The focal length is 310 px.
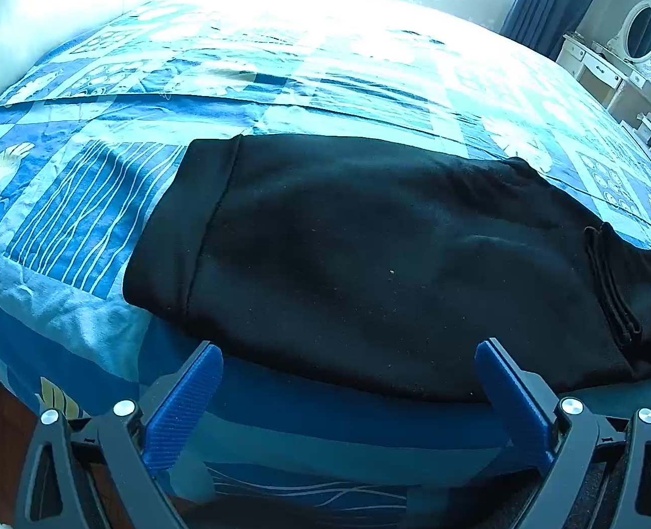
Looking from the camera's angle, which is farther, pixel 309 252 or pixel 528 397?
pixel 309 252

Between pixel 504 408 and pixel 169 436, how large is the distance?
104 mm

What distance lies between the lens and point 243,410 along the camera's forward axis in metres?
0.150

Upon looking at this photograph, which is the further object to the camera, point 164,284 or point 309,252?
point 309,252

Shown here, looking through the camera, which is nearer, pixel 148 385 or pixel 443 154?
pixel 148 385

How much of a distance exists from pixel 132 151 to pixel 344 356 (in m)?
0.264

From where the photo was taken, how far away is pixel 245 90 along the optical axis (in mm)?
326

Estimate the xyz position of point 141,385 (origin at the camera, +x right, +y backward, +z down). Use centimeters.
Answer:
(-11.0, -14.9, 7.1)

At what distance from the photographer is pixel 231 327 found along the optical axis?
14.0cm

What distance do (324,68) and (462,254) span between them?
35.7 centimetres

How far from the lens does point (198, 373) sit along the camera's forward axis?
9.4 cm

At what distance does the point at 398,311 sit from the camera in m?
0.159

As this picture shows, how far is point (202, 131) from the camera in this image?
27.0 cm

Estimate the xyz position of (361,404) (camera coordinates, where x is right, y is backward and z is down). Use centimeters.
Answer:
(1.8, -15.5, 7.6)

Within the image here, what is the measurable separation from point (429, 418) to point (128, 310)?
0.191m

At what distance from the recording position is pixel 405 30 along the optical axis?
2.040 ft

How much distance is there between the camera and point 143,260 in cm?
14.5
